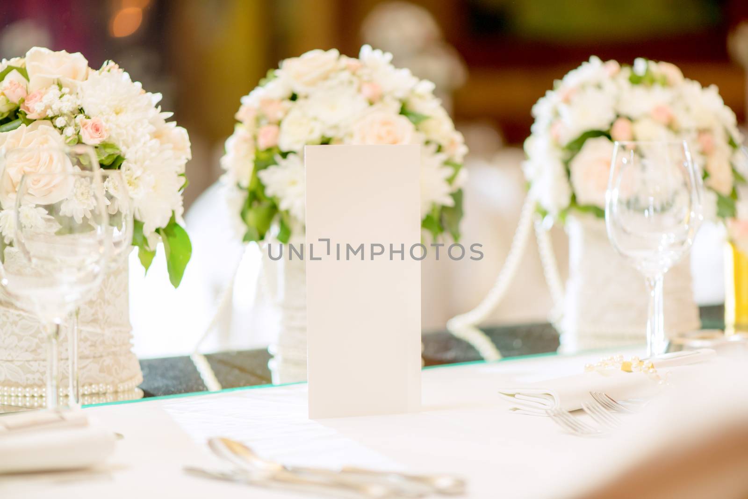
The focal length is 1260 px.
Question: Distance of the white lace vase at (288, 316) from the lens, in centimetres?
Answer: Its depth is about 132.3 centimeters.

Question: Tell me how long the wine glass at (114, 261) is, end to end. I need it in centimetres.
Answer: I'd say 18.5 centimeters.

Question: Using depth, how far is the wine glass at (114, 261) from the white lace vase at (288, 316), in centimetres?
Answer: roughly 35.7 centimeters

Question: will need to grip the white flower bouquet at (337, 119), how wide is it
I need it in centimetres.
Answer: roughly 23.8 centimeters

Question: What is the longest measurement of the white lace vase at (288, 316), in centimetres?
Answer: My estimate is 14.3 centimeters.

